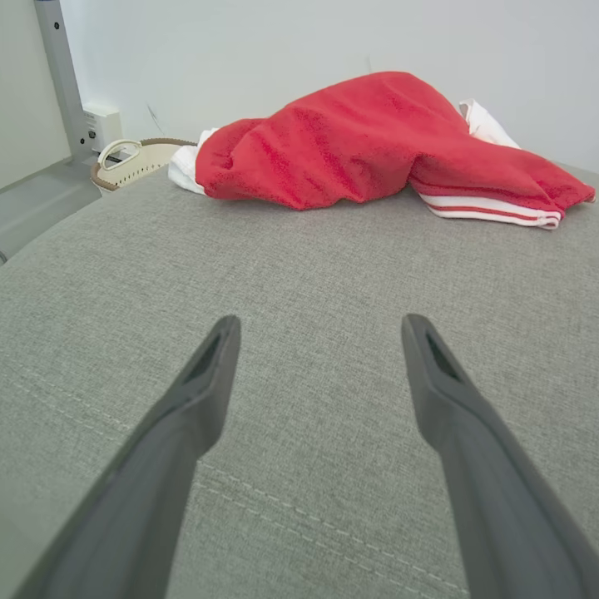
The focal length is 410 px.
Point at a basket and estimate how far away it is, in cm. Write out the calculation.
Location: (111, 175)
Opposite edges: (91, 177), (172, 138)
Size in the image = √((172 − 91)² + (177 − 138)²) = 90 px
Real size ≈ 17.1 cm
Distance = focal length × real size / size in the image = 410 × 17.1 / 90 = 77.9 cm
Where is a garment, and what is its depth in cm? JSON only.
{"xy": [373, 136], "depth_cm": 25.5}
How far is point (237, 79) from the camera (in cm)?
71.1
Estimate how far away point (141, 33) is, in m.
0.733
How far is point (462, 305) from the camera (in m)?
0.222
